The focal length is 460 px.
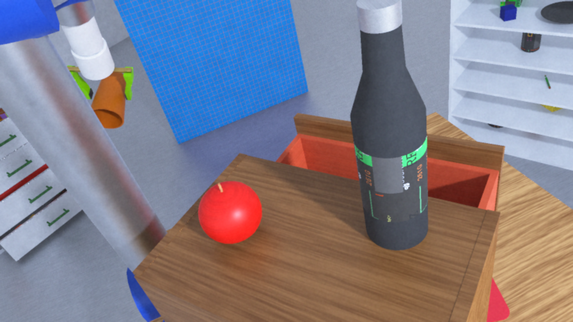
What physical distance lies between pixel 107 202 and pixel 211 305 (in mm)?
188

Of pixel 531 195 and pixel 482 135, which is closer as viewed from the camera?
pixel 531 195

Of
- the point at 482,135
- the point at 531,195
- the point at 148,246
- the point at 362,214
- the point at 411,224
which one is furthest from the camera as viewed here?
the point at 482,135

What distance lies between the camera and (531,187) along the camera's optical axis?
0.913 m

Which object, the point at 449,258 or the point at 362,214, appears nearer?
the point at 449,258

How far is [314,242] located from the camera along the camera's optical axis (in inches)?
18.19

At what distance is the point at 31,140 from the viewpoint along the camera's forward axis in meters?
0.454

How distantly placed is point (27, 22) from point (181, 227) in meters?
0.255

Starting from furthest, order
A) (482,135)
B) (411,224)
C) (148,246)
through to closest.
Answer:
(482,135) > (148,246) > (411,224)

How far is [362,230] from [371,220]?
4.0 cm

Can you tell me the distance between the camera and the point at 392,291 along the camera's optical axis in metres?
0.402

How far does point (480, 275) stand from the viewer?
1.300 feet

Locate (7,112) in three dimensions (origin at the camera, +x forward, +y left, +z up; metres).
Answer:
(0.427, 0.259, 0.045)

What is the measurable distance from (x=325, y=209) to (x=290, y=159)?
179 mm

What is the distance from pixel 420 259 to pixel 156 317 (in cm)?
44.8

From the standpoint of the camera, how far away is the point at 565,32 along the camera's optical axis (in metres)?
1.530

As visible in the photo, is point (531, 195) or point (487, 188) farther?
point (531, 195)

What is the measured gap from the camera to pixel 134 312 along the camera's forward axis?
5.656ft

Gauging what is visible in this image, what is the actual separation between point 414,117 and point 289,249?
192 millimetres

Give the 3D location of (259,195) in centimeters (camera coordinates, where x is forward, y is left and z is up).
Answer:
(53.1, 3.1, -4.0)

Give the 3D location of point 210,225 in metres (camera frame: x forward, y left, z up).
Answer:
(0.451, 0.075, -0.064)

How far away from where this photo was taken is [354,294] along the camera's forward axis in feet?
1.337

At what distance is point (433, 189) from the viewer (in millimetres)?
606
